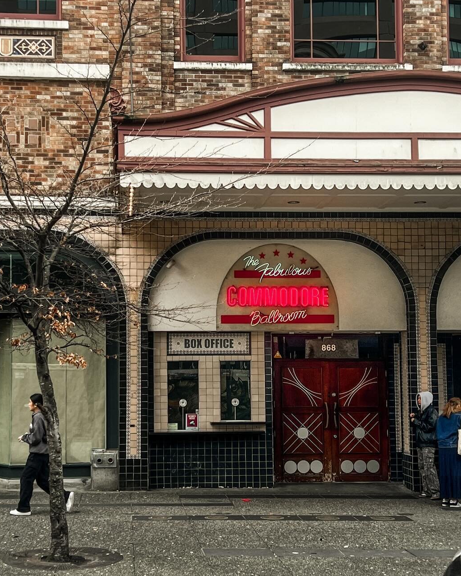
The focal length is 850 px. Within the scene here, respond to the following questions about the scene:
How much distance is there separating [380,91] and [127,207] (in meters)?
3.97

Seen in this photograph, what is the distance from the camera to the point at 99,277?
12597 millimetres

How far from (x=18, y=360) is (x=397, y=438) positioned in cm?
622

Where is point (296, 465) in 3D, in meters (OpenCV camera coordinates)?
(1.09, 2.91, 13.85)

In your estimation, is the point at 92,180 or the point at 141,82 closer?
the point at 92,180

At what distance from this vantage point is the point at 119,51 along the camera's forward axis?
878cm

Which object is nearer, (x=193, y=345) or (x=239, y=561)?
(x=239, y=561)

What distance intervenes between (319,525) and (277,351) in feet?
12.5

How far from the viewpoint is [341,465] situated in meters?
13.9

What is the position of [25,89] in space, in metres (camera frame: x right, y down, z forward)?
(-3.15, -3.05, 13.05)

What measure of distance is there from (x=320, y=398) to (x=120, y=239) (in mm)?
4181

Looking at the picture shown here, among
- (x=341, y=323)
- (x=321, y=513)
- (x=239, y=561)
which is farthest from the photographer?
(x=341, y=323)

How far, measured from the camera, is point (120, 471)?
1283 cm

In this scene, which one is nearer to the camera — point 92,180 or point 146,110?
point 92,180

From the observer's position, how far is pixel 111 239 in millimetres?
13125

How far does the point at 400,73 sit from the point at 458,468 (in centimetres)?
575

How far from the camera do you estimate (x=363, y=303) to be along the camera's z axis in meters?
13.7

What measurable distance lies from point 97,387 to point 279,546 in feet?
15.3

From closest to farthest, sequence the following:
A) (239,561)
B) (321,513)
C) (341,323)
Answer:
(239,561), (321,513), (341,323)

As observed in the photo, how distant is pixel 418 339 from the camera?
13.6 meters

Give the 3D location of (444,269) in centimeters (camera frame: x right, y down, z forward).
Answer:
(345, -30, 1374)

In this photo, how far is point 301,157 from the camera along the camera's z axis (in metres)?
12.0

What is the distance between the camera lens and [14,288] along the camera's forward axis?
8828 mm
